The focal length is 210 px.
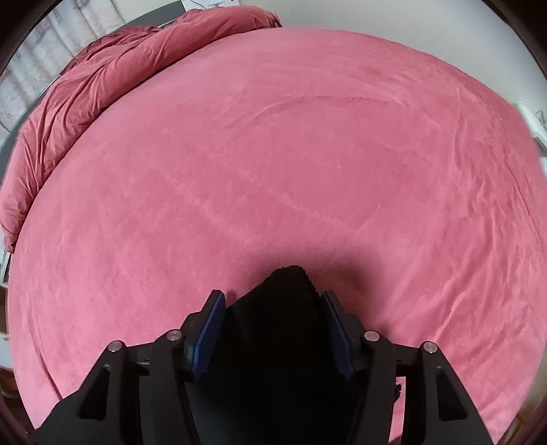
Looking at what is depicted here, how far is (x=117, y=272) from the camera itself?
169 millimetres

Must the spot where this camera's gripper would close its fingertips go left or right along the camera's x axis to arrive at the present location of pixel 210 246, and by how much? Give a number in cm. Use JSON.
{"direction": "left", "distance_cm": 4.9}

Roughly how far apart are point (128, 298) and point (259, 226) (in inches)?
5.46

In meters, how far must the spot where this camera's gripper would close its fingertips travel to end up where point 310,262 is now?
0.036

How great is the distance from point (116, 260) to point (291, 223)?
180 mm

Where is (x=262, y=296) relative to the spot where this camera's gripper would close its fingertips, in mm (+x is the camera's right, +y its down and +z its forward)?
(-7, 2, 9)

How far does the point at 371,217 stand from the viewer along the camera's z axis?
150 mm

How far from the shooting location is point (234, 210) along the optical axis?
6.74 inches

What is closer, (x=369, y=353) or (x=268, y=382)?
(x=369, y=353)

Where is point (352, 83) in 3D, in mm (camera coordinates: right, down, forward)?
(121, -233, 231)

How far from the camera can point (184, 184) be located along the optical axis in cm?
19.5

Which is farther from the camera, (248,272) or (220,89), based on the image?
(220,89)

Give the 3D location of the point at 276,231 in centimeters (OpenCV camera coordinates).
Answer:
(0.4, -0.6, 15.7)

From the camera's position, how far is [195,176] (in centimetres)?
19.6

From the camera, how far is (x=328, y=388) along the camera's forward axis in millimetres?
101

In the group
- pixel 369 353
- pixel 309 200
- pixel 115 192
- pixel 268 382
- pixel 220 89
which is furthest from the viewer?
pixel 220 89

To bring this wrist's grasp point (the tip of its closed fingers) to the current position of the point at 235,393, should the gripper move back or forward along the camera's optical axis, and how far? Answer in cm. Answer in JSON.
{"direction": "back", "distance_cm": 2.2}

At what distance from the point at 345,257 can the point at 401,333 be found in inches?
2.73

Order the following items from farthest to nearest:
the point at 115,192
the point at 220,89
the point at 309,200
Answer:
the point at 220,89 → the point at 115,192 → the point at 309,200

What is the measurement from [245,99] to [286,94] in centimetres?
5.7

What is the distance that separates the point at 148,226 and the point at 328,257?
16.9 cm

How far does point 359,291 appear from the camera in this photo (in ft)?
0.427

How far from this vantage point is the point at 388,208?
15.0 cm

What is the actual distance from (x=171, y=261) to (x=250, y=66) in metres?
0.391

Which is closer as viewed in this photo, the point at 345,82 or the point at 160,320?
the point at 160,320

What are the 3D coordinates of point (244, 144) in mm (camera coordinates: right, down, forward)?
(-28, -99, 202)

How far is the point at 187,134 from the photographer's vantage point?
0.235m
